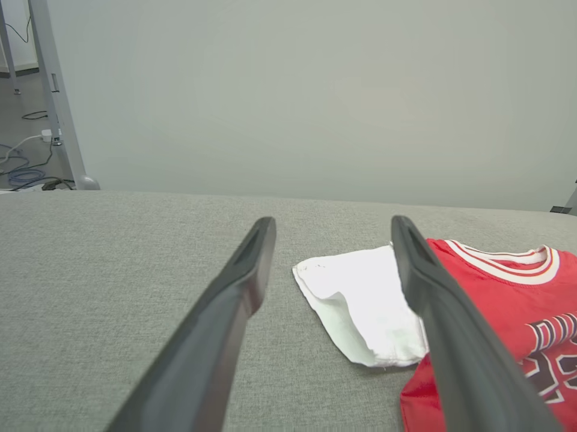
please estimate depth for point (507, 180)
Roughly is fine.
Roughly 67 centimetres.
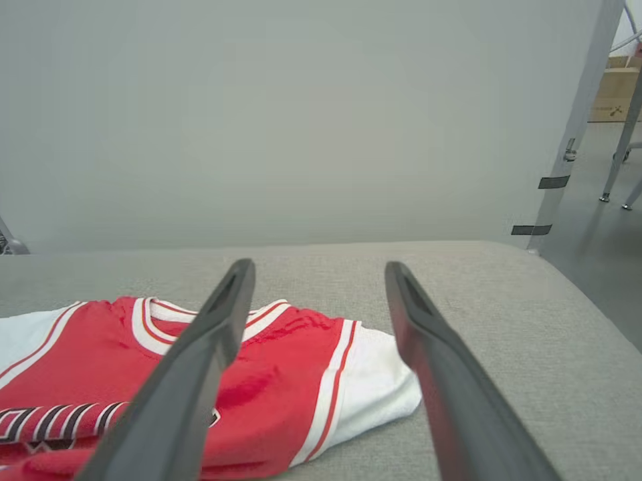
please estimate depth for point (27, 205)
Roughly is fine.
Roughly 72 centimetres.
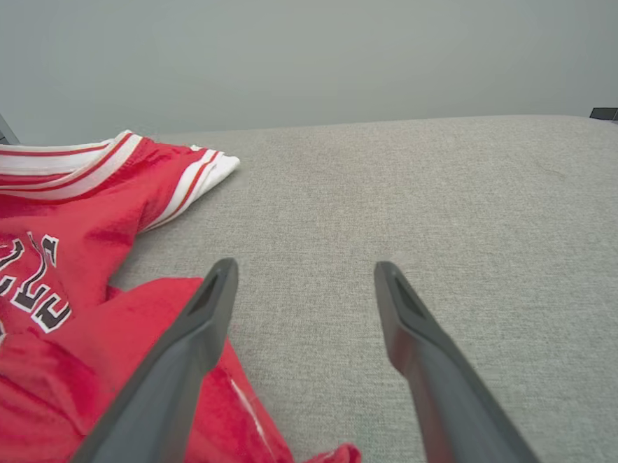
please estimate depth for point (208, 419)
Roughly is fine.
Roughly 15 centimetres.
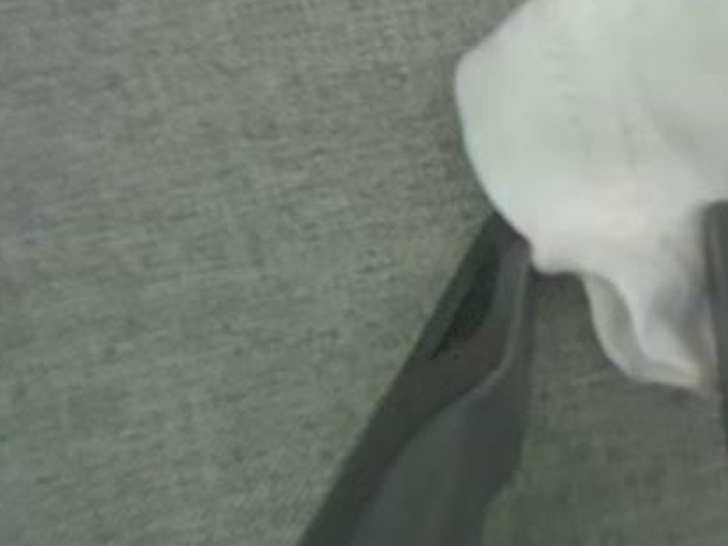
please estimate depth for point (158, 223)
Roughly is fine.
Roughly 10 centimetres.
